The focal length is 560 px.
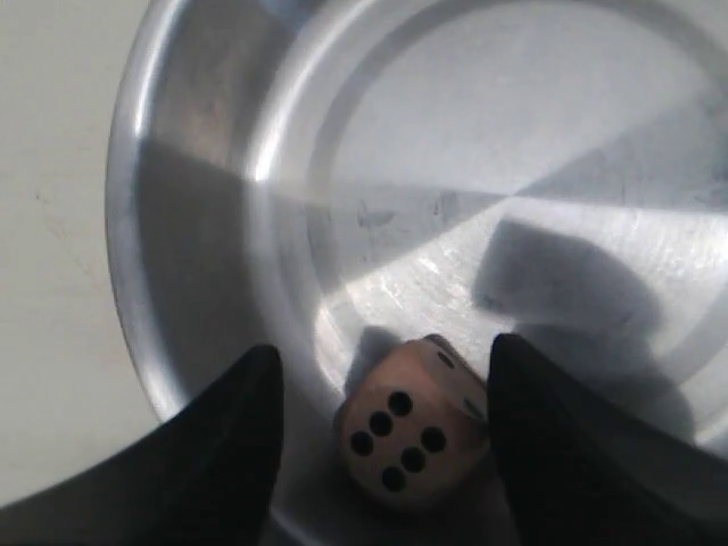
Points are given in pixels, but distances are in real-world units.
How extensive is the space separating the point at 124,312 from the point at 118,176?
0.100 ft

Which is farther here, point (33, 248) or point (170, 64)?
point (33, 248)

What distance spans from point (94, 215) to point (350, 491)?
12.3 cm

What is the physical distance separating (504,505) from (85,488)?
9.2cm

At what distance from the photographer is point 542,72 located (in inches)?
5.65

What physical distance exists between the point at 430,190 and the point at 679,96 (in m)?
0.062

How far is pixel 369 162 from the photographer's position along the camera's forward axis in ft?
0.511

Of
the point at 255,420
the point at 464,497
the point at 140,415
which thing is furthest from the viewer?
the point at 140,415

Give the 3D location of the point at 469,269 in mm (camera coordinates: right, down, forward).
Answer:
(28, 5, 146)

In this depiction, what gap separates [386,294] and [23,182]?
13.7 centimetres

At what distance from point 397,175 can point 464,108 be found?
0.081ft

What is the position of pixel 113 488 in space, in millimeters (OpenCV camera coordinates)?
(-29, 27, 65)

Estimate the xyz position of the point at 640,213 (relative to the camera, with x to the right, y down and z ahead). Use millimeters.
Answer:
(66, -9, 135)

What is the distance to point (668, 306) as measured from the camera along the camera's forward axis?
13.2cm

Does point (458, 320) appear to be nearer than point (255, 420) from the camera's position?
No

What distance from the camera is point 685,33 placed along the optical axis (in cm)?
13.3

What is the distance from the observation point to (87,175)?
0.620 ft

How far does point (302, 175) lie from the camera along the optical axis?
0.525ft

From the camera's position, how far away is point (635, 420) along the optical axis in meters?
0.081

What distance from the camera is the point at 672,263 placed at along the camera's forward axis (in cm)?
13.2

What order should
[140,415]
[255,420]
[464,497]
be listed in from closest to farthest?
[255,420]
[464,497]
[140,415]

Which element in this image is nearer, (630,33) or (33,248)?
(630,33)

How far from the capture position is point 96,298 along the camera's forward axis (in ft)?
0.605
